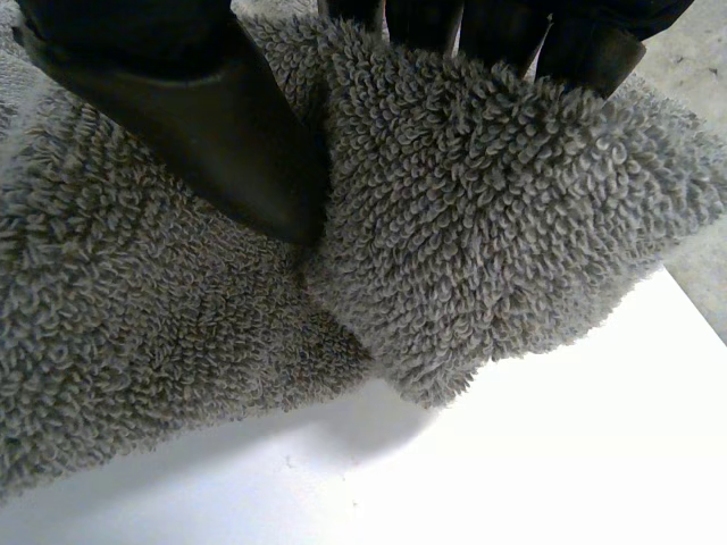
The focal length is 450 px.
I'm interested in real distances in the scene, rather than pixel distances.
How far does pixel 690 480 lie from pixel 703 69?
0.47 m

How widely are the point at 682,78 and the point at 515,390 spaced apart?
48.8 cm

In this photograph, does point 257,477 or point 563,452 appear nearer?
point 257,477

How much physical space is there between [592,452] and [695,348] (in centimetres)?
25.7

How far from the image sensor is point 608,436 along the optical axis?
31.6 cm

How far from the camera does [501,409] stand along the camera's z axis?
28.5 cm

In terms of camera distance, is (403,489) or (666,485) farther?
(666,485)

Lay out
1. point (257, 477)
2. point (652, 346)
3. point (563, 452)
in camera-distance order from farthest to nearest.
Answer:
1. point (652, 346)
2. point (563, 452)
3. point (257, 477)

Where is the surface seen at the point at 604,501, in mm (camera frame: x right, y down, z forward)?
(161, 152, 290)

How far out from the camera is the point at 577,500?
0.917 feet

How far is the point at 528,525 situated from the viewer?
0.840 ft

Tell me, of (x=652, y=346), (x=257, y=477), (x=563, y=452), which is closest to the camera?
(x=257, y=477)

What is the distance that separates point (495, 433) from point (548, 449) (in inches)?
1.56

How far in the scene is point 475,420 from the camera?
0.896ft

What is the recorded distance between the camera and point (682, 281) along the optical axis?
568mm

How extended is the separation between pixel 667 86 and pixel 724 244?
8.10 inches

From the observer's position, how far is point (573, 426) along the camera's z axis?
303mm

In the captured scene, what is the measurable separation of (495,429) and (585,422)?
0.08 m

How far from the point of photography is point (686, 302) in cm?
53.1

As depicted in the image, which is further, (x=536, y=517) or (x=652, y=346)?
(x=652, y=346)

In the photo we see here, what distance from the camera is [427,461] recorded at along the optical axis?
0.25 meters

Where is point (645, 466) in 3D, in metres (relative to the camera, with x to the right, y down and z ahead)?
(0.208, 0.144, 0.322)

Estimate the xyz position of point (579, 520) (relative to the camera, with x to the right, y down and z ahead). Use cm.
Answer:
(13.6, 15.6, 27.4)
